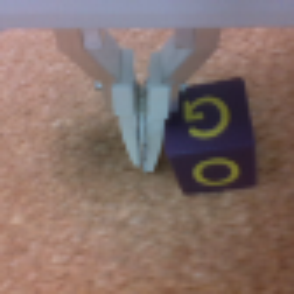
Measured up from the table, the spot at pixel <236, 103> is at 0.035 meters.
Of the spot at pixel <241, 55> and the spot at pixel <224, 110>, the spot at pixel <241, 55> is lower.
